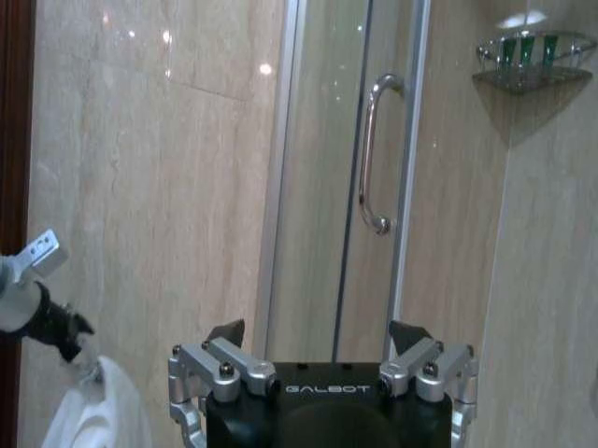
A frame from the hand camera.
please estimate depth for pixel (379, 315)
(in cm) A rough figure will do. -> Pixel (379, 315) sits about 40cm away.
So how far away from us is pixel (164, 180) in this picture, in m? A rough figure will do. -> Maybe 0.70m.
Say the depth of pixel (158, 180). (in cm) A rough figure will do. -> The camera is 70cm from pixel (158, 180).
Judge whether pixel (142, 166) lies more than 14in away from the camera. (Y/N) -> Y
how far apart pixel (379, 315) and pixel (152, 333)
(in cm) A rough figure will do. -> ~57cm
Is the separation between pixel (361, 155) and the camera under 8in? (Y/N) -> N
